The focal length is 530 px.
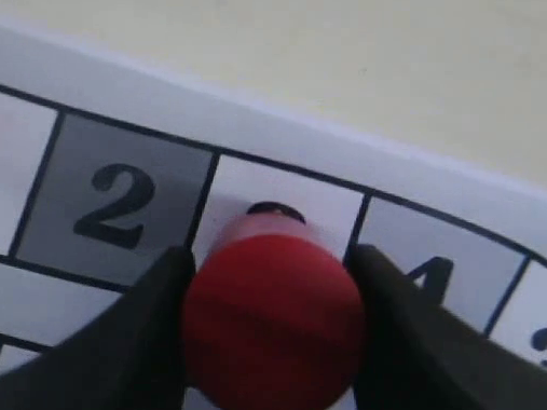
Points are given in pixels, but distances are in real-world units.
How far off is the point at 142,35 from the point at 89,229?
0.193 ft

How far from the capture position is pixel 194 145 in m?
0.154

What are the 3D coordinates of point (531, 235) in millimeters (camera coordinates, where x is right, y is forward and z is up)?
(77, 166, -9)

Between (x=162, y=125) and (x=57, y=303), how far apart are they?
0.189ft

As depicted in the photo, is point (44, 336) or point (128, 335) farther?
point (44, 336)

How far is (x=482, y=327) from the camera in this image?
16.4 centimetres

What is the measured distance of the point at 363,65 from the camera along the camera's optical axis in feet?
0.527

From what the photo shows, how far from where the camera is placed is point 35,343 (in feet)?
0.489

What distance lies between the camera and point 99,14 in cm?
15.1

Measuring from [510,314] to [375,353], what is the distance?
84mm

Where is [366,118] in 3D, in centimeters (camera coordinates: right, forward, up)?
(2.8, 16.1, 2.6)

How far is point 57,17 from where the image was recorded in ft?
0.492

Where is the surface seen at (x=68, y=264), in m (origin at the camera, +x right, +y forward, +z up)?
(-0.058, 0.150, -0.017)

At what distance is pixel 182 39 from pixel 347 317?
0.097 m

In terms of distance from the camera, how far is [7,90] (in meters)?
0.148

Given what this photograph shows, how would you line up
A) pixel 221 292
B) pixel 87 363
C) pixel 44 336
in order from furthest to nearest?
pixel 44 336 > pixel 221 292 > pixel 87 363

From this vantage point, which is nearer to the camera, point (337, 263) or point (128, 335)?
point (128, 335)

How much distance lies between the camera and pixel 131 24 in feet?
0.500

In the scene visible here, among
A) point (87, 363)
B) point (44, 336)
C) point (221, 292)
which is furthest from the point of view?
point (44, 336)

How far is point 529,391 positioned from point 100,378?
0.051 metres

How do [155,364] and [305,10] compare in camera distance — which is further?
[305,10]

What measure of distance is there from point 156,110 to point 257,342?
3.21 inches

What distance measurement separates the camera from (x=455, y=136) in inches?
6.45
